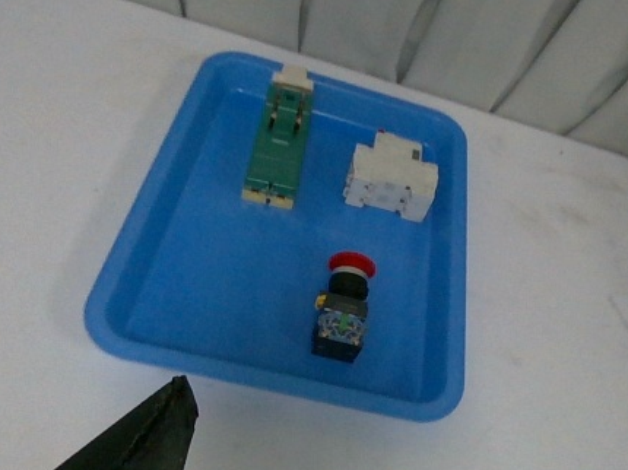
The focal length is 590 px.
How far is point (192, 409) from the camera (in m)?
0.101
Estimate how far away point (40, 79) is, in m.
0.508
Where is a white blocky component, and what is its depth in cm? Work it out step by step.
Pixel: (390, 178)
Opposite edges: (350, 164), (435, 185)
Size in pixels = √((435 − 350)² + (185 − 164)²) = 88 px
Real size ≈ 7.6 cm
Distance = focal length × real size / size in pixels = 590 × 7.6 / 88 = 51.0 cm
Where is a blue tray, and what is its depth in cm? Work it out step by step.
Pixel: (212, 278)
Opposite edges: (137, 196), (465, 267)
Size in pixels = √((465 − 137)² + (267 − 196)²) = 336 px
Real size ≈ 25.8 cm
Distance = focal length × real size / size in pixels = 590 × 25.8 / 336 = 45.3 cm
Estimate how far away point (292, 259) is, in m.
0.471
